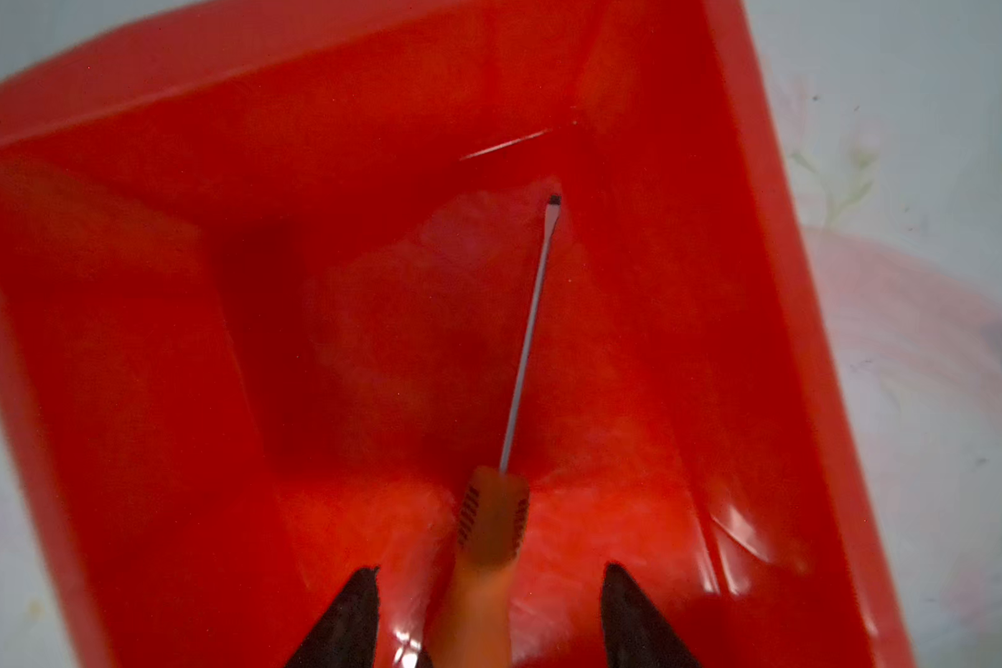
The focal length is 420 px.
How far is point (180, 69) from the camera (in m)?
0.072
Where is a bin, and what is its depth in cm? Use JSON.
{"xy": [357, 97], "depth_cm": 8.5}
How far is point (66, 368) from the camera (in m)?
0.075
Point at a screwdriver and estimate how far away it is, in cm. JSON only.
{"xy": [491, 514], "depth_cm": 11.0}
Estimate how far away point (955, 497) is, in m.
0.128
